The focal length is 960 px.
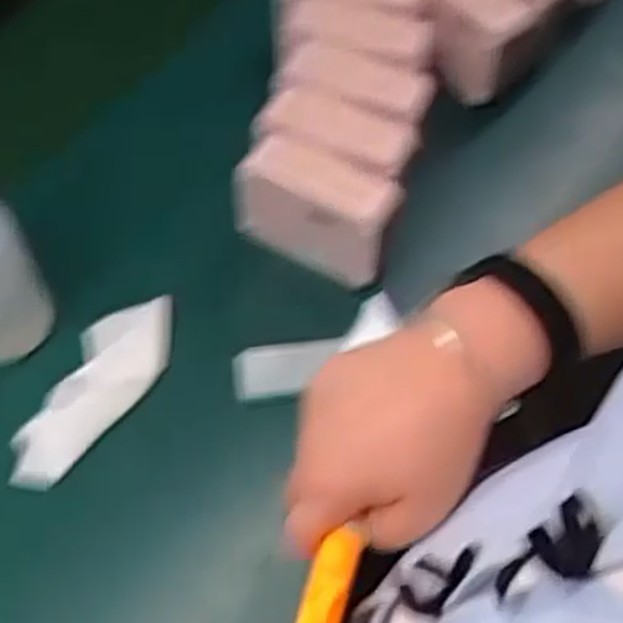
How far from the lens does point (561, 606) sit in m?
0.300

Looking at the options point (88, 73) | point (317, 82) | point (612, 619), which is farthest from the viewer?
point (88, 73)

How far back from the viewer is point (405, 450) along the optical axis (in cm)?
43.8

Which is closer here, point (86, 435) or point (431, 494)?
point (431, 494)

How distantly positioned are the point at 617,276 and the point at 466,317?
0.072m

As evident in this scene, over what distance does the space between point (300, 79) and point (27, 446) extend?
37.4 cm

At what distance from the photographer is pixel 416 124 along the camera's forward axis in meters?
0.767

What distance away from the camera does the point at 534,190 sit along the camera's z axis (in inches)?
36.57

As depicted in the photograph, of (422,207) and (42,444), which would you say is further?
(422,207)

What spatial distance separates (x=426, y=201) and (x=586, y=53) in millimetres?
207

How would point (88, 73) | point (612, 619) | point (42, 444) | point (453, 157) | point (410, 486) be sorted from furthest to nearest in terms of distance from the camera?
1. point (88, 73)
2. point (453, 157)
3. point (42, 444)
4. point (410, 486)
5. point (612, 619)

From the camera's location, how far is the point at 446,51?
832 millimetres

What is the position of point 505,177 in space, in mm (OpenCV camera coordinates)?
(183, -126, 915)

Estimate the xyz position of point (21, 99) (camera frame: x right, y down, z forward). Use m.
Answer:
(-0.421, -0.308, 1.386)

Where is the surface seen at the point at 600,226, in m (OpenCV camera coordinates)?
(0.136, -0.040, 0.458)

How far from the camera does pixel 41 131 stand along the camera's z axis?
4.832ft

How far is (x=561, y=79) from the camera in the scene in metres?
0.914

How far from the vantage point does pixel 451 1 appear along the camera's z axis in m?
0.835

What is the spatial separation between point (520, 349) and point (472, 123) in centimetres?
48.9

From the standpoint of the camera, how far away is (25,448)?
0.740 meters

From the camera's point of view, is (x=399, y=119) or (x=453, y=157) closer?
(x=399, y=119)

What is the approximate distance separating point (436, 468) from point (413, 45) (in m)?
0.485

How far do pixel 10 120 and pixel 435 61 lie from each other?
2.646ft
